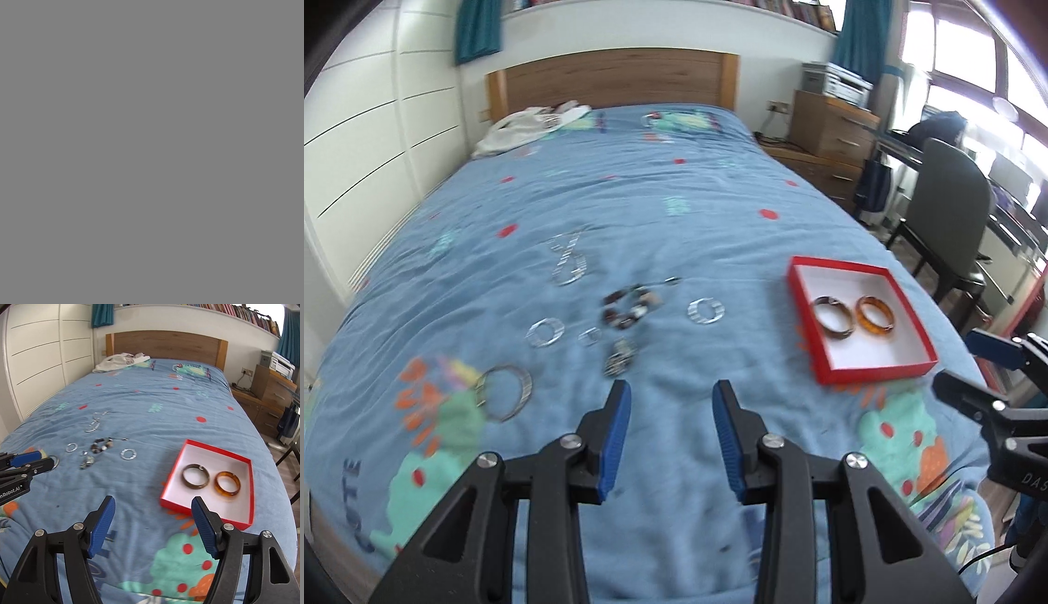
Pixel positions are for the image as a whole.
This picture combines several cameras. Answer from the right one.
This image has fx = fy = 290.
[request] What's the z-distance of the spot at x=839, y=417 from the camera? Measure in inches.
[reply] 10.5 inches
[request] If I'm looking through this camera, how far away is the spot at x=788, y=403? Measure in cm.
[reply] 27.6 centimeters
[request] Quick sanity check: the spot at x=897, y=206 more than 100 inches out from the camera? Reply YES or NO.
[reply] NO
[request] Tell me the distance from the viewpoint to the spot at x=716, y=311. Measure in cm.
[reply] 36.0 centimeters
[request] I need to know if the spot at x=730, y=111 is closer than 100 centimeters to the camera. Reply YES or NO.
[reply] NO
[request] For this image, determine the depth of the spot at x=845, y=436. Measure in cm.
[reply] 25.2 centimeters
